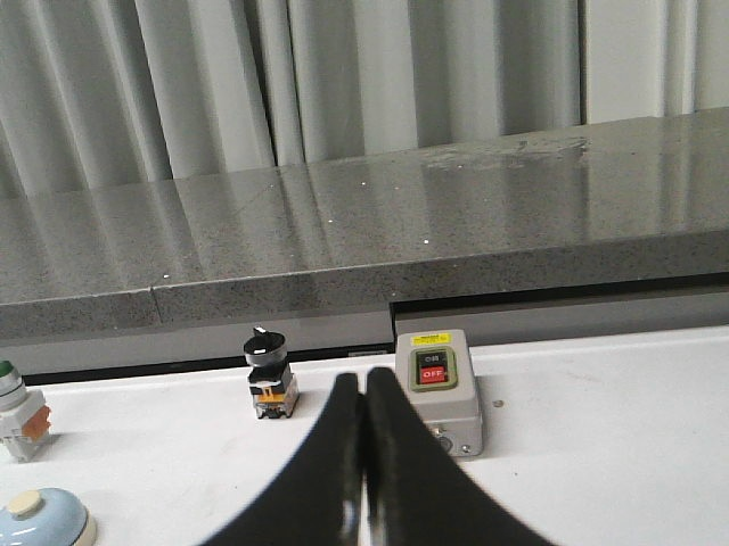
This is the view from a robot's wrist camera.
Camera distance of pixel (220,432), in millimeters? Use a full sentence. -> The camera is separated from pixel (220,432) by 461 millimeters.
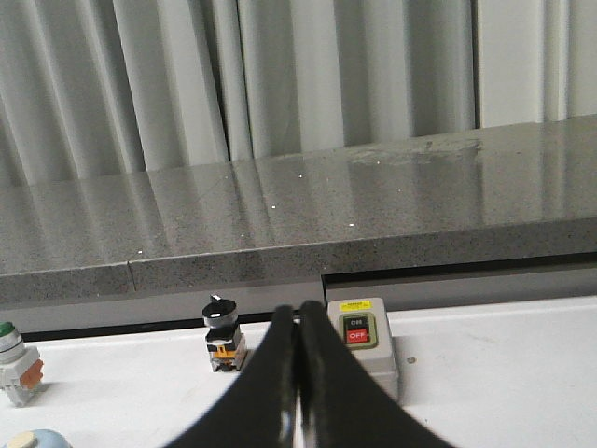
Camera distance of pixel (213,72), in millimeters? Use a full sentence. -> The camera is separated from pixel (213,72) by 1099 millimeters.
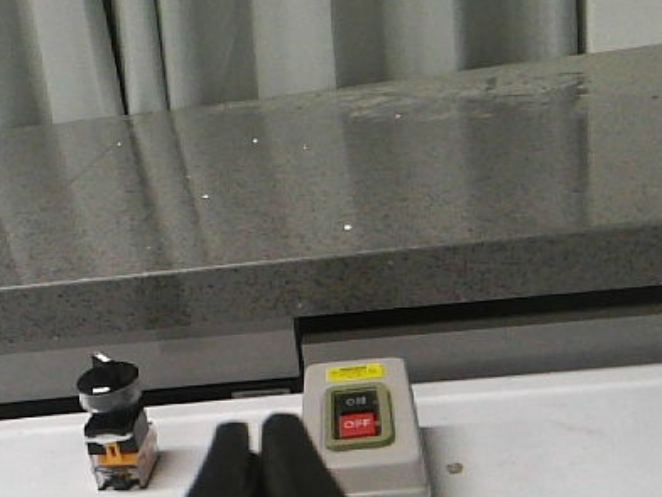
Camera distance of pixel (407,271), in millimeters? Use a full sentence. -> The camera is separated from pixel (407,271) by 500 millimeters.
